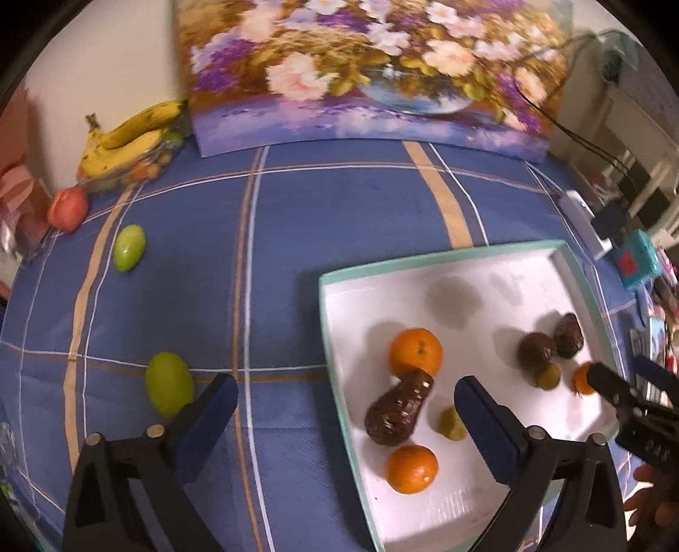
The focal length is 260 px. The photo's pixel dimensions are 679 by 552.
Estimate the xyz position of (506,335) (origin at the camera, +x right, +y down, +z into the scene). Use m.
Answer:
(0.145, 0.033, 0.197)

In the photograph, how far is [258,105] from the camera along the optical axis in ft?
0.826

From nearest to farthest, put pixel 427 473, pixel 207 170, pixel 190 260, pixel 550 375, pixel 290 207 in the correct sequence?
pixel 427 473 → pixel 550 375 → pixel 190 260 → pixel 290 207 → pixel 207 170

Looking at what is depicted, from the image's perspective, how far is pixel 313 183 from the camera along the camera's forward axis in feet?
0.859

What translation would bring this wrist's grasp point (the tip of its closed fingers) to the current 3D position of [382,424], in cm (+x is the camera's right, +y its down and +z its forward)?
(2.4, 4.0, 1.0)

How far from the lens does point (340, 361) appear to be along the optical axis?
0.605 feet

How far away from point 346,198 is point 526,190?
0.913 ft

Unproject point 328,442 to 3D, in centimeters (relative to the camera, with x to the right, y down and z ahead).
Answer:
(-1.0, 10.0, 16.1)

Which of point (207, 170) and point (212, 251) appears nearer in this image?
point (212, 251)

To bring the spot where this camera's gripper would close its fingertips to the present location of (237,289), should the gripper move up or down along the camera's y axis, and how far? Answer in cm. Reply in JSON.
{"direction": "up", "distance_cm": 4.2}

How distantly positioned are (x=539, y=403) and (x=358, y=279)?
7.80 inches

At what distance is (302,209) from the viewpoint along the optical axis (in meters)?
0.244

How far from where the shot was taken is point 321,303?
0.565ft

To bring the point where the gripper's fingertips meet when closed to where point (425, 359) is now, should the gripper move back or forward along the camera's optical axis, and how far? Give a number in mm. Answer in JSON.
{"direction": "forward", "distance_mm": 26}

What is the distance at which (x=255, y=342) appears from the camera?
0.623ft

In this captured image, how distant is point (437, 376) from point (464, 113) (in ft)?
1.167

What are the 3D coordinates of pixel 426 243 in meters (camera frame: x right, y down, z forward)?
(0.078, -0.052, 0.231)

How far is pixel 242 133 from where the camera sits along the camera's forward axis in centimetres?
27.8

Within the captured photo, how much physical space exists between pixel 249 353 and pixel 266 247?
0.095 metres

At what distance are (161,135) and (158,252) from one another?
19.5 cm

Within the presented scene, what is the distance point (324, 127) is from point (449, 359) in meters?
0.312

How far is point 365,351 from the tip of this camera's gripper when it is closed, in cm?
6.0

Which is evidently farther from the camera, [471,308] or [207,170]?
[207,170]

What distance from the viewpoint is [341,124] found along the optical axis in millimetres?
289

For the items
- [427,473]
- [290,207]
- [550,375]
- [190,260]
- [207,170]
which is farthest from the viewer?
[207,170]

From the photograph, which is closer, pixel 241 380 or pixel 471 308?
pixel 241 380

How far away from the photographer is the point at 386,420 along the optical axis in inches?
5.53
